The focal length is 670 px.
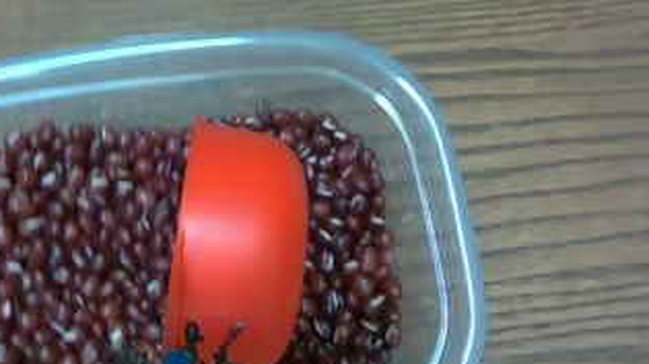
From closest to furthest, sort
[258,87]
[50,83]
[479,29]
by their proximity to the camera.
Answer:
[50,83] < [258,87] < [479,29]

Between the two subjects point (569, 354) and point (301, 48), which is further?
point (569, 354)

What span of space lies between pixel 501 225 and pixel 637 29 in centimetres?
10.4

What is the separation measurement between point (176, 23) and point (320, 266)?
0.118 meters

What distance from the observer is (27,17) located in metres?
0.253

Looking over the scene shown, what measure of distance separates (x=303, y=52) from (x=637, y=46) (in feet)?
0.551

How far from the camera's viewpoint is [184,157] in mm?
211

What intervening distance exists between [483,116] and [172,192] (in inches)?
5.15

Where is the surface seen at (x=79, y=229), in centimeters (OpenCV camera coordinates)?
(-7.4, 1.5, 19.3)

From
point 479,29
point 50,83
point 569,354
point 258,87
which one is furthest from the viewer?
point 479,29

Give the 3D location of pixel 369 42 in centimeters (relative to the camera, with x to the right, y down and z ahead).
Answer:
(1.7, -5.6, 27.5)

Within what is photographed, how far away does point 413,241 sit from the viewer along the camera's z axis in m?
0.197

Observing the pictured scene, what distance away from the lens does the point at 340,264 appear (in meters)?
0.212

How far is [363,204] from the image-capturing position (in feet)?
0.698

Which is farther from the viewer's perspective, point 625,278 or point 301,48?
point 625,278

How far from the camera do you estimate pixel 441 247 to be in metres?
0.186

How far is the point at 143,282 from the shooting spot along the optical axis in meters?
0.197

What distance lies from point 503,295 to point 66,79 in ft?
0.562

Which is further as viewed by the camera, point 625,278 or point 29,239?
point 625,278

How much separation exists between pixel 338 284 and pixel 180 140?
68mm

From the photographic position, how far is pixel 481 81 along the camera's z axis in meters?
0.279

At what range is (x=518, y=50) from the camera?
0.285 meters

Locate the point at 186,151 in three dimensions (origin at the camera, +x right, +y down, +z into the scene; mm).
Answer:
(-45, -10, 212)
